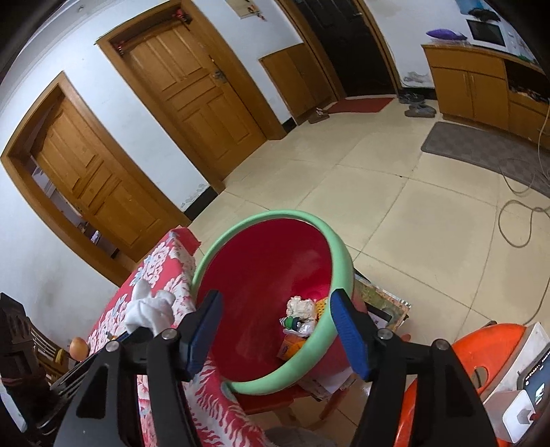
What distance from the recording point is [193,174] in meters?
1.713

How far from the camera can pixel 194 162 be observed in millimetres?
1673

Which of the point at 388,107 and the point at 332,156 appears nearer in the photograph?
the point at 332,156

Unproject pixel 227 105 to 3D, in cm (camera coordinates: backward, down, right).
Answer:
(-184.5, -139.9, -51.0)

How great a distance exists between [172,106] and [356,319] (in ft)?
7.102

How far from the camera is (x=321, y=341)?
0.505 ft

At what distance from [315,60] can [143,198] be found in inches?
96.39

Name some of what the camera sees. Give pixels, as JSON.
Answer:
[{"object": "brown fruit", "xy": [77, 345]}, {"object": "orange plastic stool", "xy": [481, 361]}]

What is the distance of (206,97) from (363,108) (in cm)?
157.9

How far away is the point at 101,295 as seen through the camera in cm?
147.4

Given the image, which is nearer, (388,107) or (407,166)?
(407,166)

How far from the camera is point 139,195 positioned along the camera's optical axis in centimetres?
166.2

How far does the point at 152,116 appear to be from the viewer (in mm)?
1296

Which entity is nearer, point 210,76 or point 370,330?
point 370,330

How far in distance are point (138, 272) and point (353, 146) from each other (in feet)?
4.764

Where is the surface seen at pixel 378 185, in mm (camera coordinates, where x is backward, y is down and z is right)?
(-973, -277, 530)

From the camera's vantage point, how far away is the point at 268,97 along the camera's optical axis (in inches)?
71.28

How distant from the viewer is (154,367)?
0.055 meters
